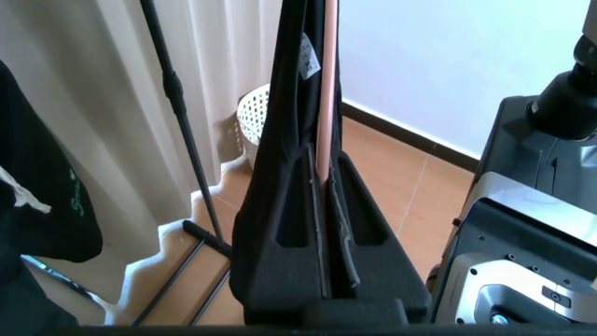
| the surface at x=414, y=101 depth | 145.7 centimeters |
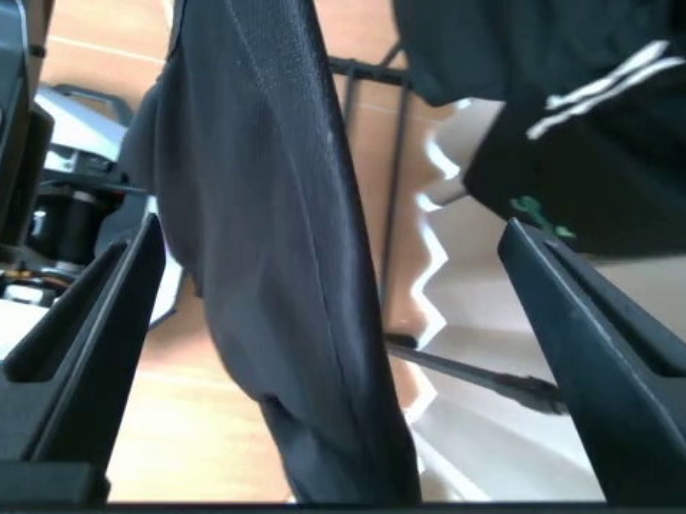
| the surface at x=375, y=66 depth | 124.8 centimeters |
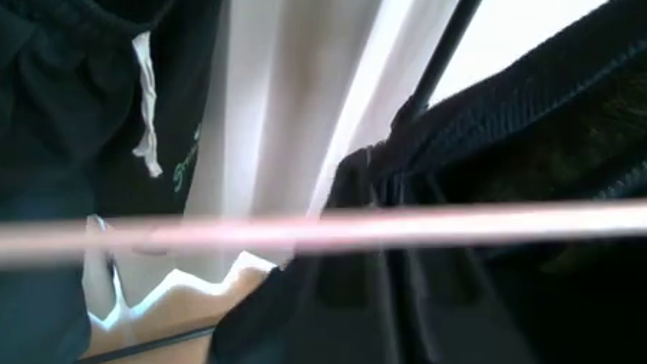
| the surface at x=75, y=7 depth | 25.4 centimeters |
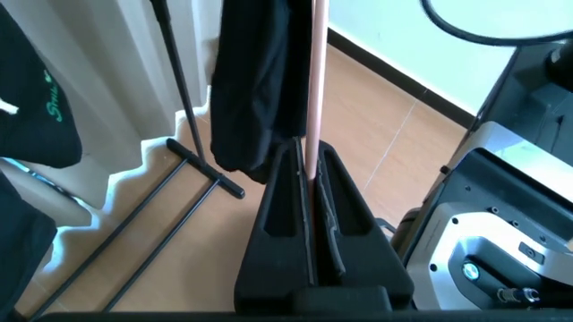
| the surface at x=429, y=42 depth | 129.2 centimeters |
